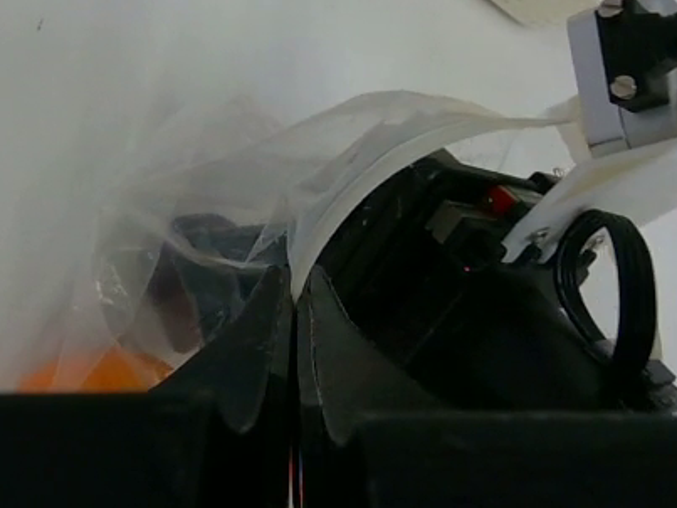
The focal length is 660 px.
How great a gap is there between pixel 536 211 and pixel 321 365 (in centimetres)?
9.7

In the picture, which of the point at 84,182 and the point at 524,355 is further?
the point at 84,182

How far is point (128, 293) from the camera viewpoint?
0.973 feet

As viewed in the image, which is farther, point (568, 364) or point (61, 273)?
point (61, 273)

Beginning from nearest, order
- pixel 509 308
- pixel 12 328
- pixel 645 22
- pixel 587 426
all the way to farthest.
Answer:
pixel 587 426 < pixel 645 22 < pixel 509 308 < pixel 12 328

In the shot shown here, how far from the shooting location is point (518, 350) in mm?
169

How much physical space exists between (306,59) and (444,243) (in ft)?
0.77

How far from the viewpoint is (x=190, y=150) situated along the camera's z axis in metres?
0.32

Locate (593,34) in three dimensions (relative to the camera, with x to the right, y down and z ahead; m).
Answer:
(0.061, -0.053, 0.157)

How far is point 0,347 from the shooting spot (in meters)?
0.26

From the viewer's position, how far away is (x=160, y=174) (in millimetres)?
308

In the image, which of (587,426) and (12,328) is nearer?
(587,426)

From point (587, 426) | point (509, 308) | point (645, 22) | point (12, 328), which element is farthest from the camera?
point (12, 328)

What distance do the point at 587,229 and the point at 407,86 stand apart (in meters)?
0.27

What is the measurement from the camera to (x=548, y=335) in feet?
0.57

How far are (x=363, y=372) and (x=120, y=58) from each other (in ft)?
0.84

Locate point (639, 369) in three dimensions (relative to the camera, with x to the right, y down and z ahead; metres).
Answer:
(0.075, 0.028, 0.171)

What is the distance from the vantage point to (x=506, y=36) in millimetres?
490

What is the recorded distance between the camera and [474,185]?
16.9 cm

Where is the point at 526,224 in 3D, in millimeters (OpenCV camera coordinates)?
(47, -8, 167)

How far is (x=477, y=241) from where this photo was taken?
161 millimetres

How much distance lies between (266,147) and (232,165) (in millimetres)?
23

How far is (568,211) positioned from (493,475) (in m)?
0.15
